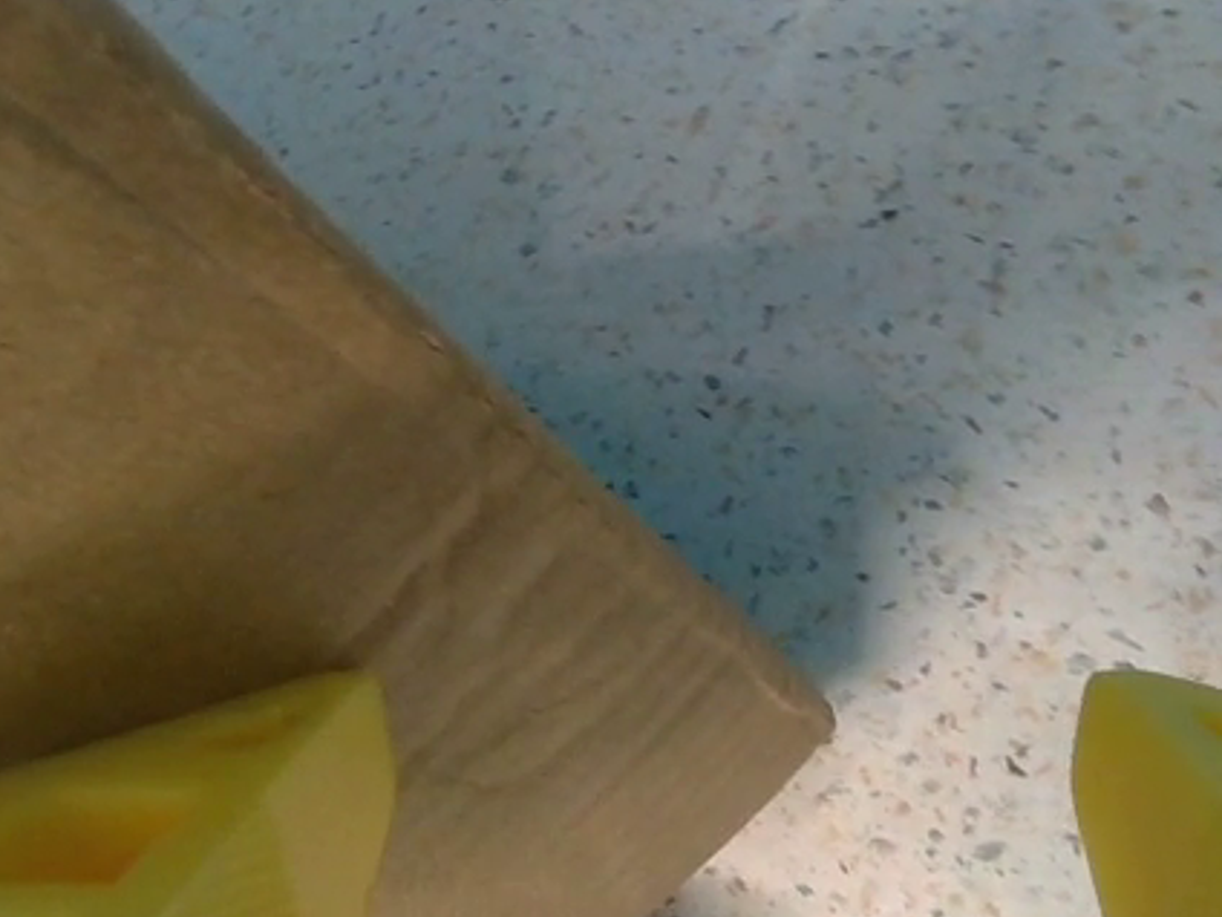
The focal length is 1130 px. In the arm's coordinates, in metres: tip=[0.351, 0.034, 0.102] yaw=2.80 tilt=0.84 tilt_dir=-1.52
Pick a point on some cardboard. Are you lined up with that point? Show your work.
Cardboard: pixel (136, 462)
Spot straight below the gripper: (963, 692)
Gap right in the image ≈ -0.022 m
Gap up in the image ≈ 0.018 m
Image right, in the arm's axes = (cos(yaw), sin(yaw)) = (cos(2.80), sin(2.80)) = (-0.942, 0.335)
Image up, in the arm's axes = (-sin(yaw), cos(yaw)) = (-0.335, -0.942)
Move = gap right × image right + gap up × image up = -0.022 × (-0.942, 0.335) + 0.018 × (-0.335, -0.942) = (0.015, -0.024) m
Goal = tip + move = (0.351, 0.034) + (0.015, -0.024) = (0.366, 0.010) m
Distance to move = √(0.015² + (-0.024)²) = 0.028 m
Lined up (within 0.02 m)? 0.028 ≥ 0.02, so no
